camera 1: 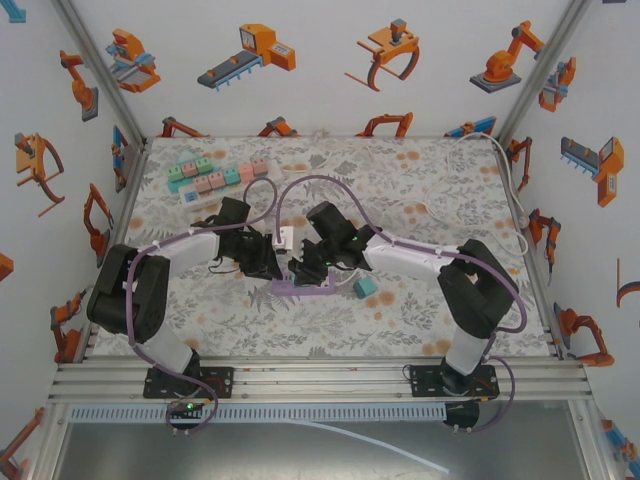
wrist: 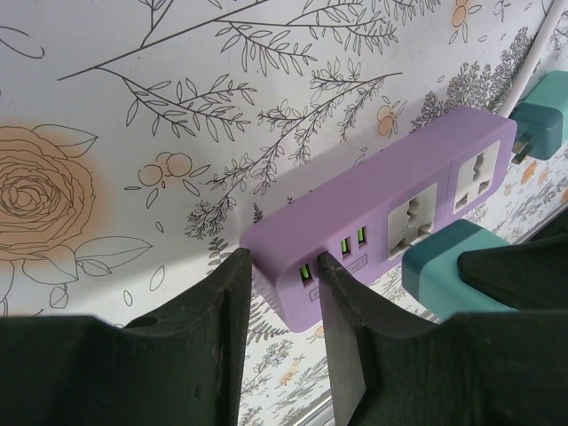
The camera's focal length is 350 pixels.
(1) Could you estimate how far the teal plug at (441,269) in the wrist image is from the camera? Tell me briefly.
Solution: 150 mm from the camera.
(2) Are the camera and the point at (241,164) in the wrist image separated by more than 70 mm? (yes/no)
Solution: yes
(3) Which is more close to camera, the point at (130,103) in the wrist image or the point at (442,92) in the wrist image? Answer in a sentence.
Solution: The nearer one is the point at (130,103) in the wrist image.
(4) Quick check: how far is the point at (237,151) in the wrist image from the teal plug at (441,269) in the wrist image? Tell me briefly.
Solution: Roughly 100 mm in a straight line.
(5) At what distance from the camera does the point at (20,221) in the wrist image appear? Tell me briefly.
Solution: Roughly 106 mm.
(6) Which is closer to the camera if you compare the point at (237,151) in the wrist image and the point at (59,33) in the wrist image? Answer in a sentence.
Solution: The closer one is the point at (59,33) in the wrist image.
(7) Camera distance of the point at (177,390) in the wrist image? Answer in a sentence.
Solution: That's 60 mm.
